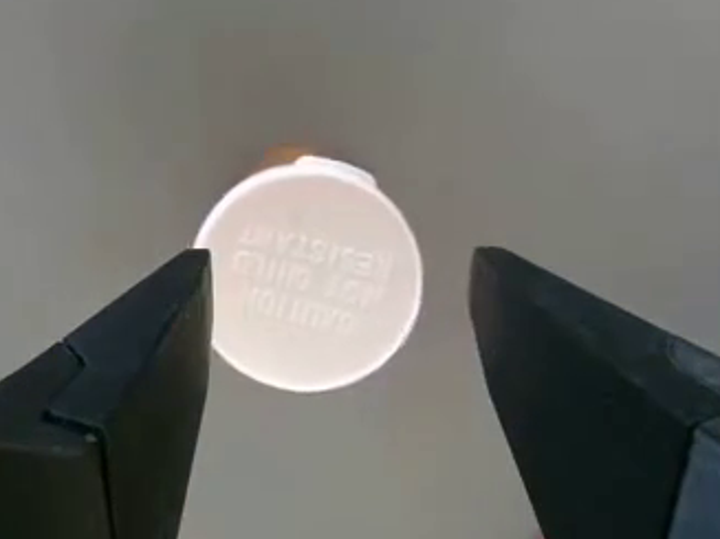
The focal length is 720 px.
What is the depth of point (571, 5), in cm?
19.3
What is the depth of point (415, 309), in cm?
14.0
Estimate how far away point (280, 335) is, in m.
0.141
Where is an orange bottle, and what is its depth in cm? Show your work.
Pixel: (311, 278)
Edges: (292, 161), (332, 388)
Span in the image = √((332 − 292)² + (388 − 161)²) = 230 px
True span ≈ 4.5 cm
Distance = focal length × true span ÷ span in the image = 720 × 4.5 ÷ 230 = 14.1 cm
